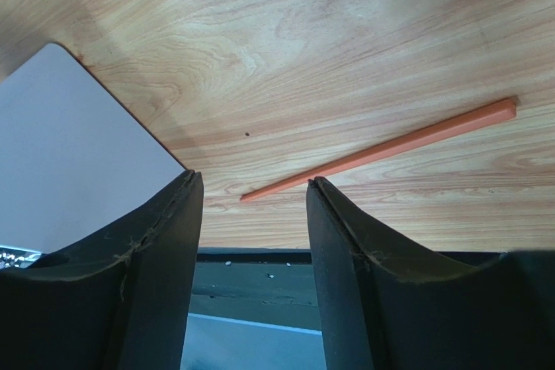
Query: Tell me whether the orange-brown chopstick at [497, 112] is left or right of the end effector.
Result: right
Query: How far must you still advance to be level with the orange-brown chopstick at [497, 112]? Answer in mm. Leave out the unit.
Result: 35
